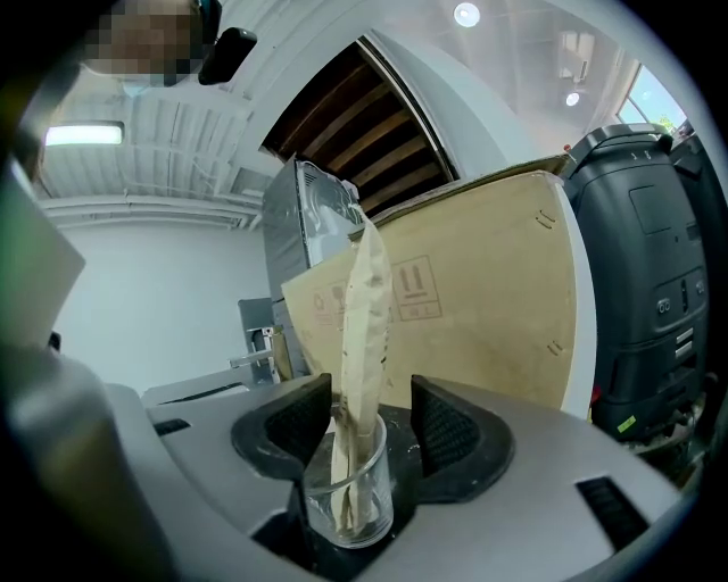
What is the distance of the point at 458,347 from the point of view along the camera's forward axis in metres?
0.173

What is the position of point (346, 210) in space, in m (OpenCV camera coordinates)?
(-0.134, -0.546, 1.094)

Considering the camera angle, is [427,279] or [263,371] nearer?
[427,279]

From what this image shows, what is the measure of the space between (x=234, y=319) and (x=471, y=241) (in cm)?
256.1

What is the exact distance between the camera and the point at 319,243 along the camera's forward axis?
0.818m

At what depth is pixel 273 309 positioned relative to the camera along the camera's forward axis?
105.5cm

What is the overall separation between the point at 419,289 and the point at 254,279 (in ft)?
8.729

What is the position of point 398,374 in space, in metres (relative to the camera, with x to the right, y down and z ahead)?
(0.046, 0.119, 0.230)

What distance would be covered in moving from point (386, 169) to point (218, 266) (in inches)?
92.93

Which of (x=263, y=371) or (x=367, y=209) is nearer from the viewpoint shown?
(x=263, y=371)

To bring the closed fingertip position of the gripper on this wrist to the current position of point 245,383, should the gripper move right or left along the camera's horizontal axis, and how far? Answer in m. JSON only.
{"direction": "left", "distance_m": 0.401}

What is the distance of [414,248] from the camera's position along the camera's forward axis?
177 millimetres

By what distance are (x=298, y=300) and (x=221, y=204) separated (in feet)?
7.813

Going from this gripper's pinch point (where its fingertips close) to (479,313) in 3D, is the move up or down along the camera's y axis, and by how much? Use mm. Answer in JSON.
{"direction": "up", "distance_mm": 31}

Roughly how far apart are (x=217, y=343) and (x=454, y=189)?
2.560 m

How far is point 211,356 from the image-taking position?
1.583m

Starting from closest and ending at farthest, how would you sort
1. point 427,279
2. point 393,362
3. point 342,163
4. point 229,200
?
point 427,279 < point 393,362 < point 342,163 < point 229,200

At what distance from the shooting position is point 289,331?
0.934 m

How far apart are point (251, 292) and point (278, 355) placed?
225.6 centimetres

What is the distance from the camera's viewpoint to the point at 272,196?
100.1 cm

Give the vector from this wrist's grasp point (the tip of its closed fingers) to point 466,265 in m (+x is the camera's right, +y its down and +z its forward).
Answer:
(0.104, -0.078, 0.044)

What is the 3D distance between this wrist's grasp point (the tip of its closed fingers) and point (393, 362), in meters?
0.139

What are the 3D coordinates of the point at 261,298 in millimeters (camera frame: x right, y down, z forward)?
(-1437, 94, 2137)

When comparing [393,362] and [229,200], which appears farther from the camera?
[229,200]

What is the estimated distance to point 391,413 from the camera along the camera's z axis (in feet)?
0.778

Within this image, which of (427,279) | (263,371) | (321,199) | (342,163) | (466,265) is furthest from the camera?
(342,163)

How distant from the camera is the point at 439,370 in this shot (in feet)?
0.631
